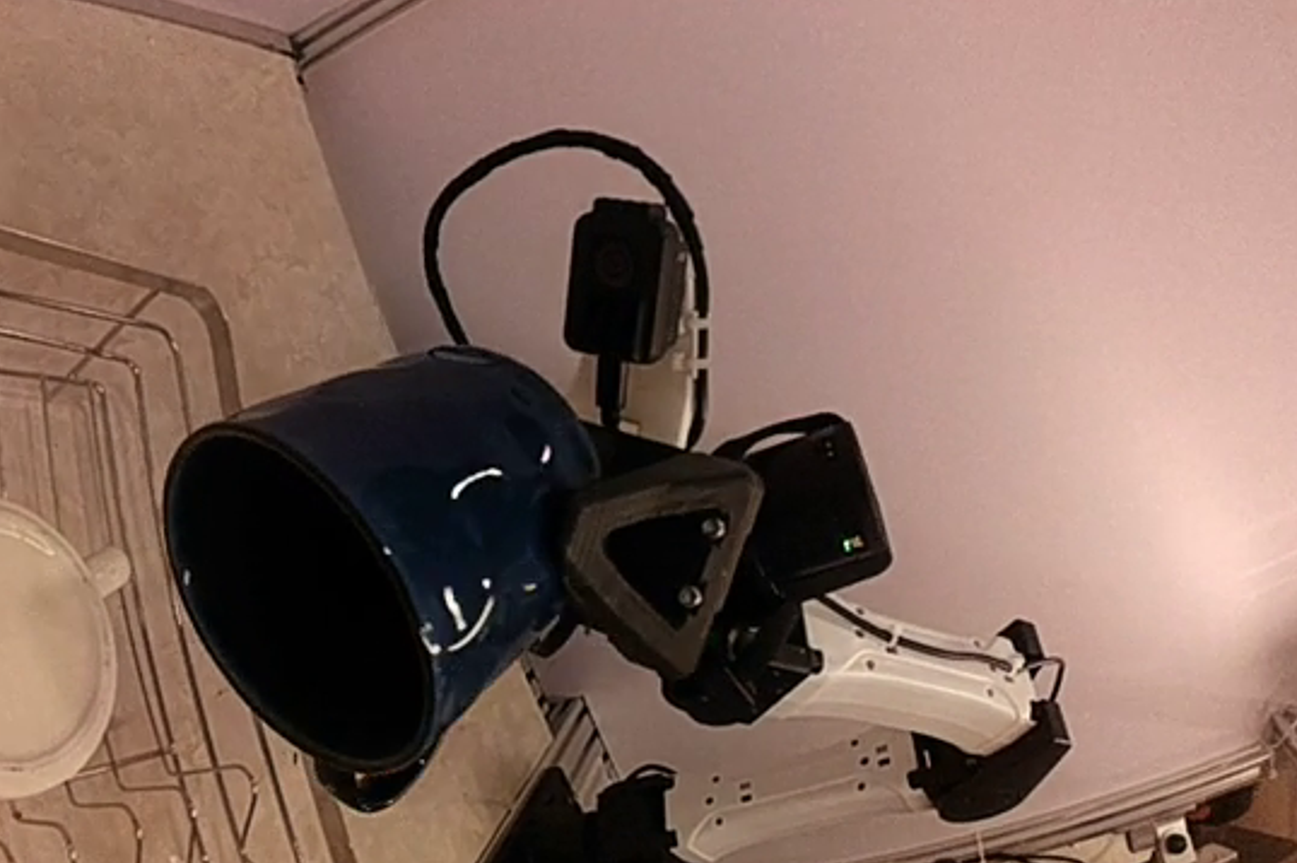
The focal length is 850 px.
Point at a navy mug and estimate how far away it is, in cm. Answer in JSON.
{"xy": [362, 524], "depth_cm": 15.7}
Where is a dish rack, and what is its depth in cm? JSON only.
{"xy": [30, 370], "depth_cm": 37.0}
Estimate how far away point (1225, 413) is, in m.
0.642
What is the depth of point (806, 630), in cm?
39.8
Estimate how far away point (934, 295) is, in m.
0.691
